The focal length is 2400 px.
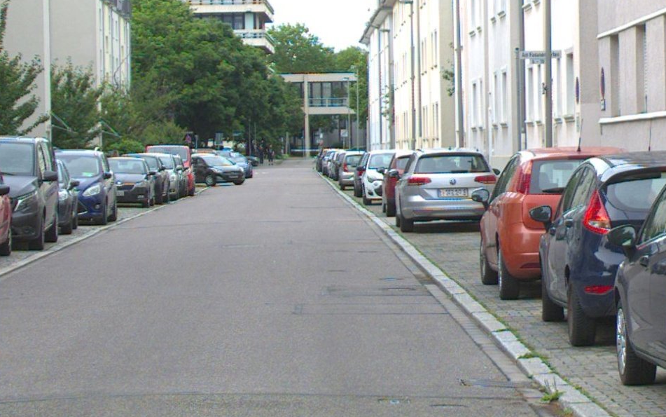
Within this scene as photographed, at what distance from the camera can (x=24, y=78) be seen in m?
74.9

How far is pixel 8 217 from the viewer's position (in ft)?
114

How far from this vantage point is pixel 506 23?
73754mm

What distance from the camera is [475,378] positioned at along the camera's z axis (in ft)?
53.1

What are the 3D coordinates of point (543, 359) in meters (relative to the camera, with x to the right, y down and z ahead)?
(1.52, 1.09, 17.40)

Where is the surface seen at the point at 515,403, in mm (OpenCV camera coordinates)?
(1128, 1196, 14829)

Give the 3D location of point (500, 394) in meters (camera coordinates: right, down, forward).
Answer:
(1.05, 1.17, 15.14)

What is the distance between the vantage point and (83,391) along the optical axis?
1533cm

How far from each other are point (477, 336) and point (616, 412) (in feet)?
19.8

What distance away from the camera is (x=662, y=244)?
577 inches

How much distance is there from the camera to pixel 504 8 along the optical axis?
73.6 metres

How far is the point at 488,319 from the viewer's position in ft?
70.5

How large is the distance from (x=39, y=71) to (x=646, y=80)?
36172mm

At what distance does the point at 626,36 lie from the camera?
45.2 m

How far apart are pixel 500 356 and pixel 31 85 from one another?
192ft
